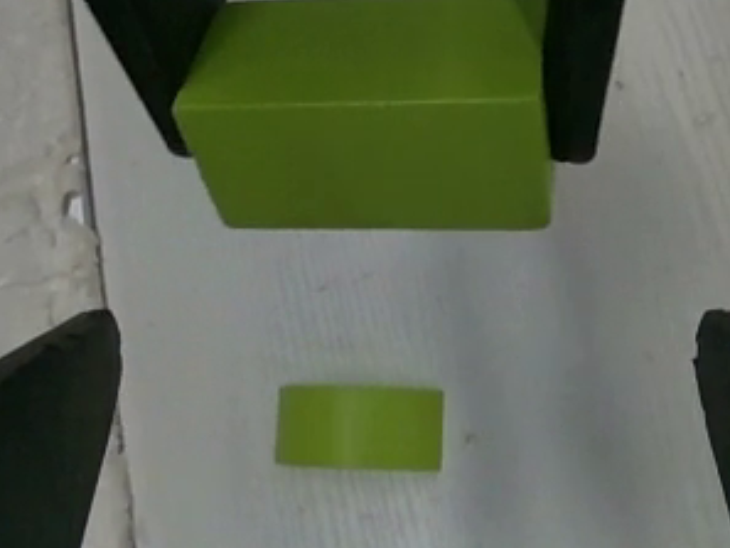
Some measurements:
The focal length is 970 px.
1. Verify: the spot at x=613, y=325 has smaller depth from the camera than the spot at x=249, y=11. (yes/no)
No.
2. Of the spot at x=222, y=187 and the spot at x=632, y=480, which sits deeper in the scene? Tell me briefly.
the spot at x=632, y=480
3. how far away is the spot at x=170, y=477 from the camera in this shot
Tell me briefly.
About 32 centimetres from the camera.
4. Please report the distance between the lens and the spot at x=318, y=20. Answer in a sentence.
It's 15 centimetres away.
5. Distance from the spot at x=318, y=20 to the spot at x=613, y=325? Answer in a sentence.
It's about 18 centimetres.
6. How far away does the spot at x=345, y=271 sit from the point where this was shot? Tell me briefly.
Maybe 32 centimetres.
